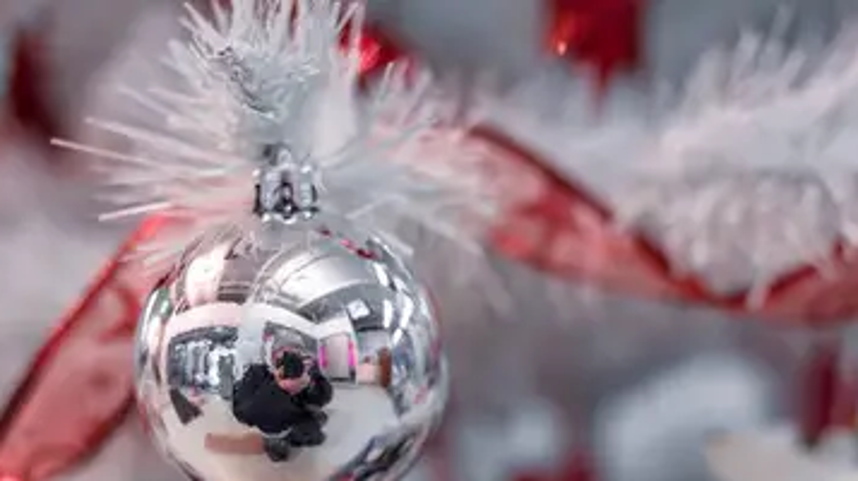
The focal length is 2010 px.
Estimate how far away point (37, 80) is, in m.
0.660
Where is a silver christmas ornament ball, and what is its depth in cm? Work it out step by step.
Position in the image: (292, 369)
Edges: (138, 349), (445, 388)
Apparent size = √((445 - 138)² + (388 - 349)²) = 309 px
Actual size ≈ 6.5 cm
Distance from the camera = focal length · actual size / apparent size = 2010 · 6.5 / 309 = 42.3 cm
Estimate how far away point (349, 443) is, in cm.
42.1
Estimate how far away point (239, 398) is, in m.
0.415
